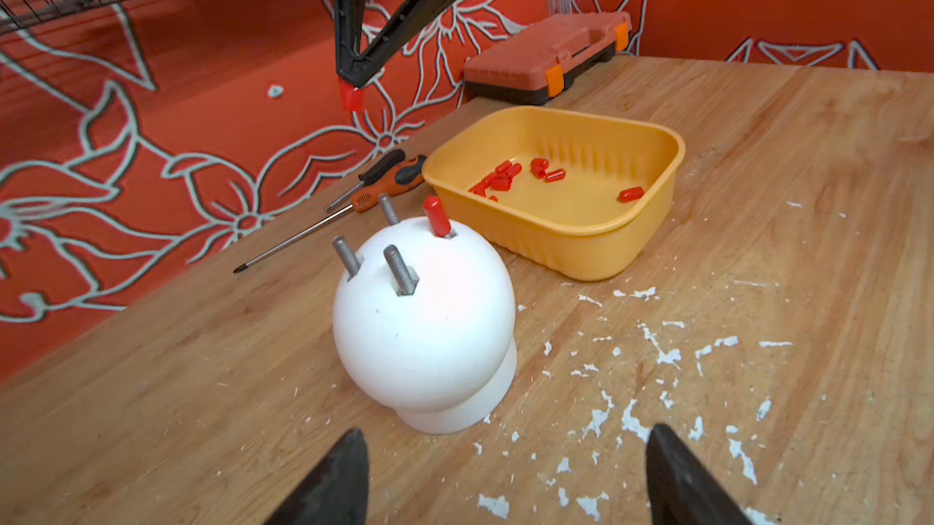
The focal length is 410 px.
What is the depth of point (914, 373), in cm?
23.5
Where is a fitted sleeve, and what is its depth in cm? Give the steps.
Pixel: (436, 216)
Opposite edges: (430, 195), (445, 237)
Size in pixels = √((445 − 430)² + (237 − 195)²) = 45 px
Actual size ≈ 2.5 cm
Depth = focal length × actual size ÷ size in pixels = 410 × 2.5 ÷ 45 = 22.8 cm
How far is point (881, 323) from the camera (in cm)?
26.1
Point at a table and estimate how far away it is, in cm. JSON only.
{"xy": [855, 180], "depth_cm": 36.3}
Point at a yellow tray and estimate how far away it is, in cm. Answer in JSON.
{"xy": [575, 253], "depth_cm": 32.4}
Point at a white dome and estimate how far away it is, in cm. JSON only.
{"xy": [424, 328], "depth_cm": 22.0}
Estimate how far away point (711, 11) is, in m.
0.686
